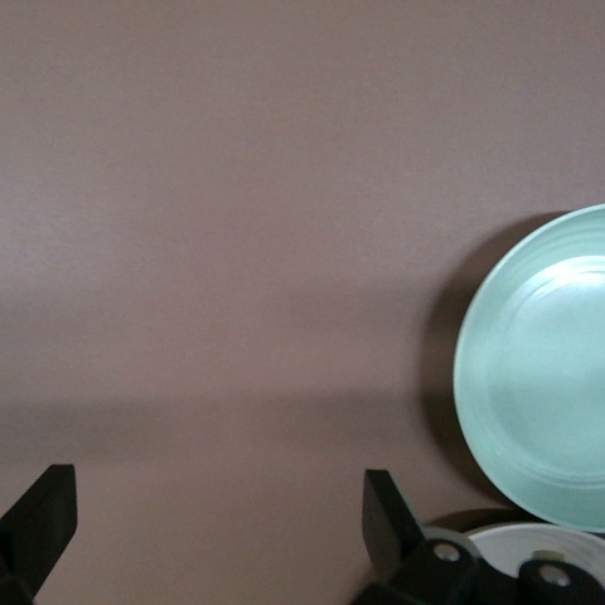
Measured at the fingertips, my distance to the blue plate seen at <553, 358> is 24.5 centimeters.
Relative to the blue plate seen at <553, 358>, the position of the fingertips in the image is lower.
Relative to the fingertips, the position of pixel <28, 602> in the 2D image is lower.
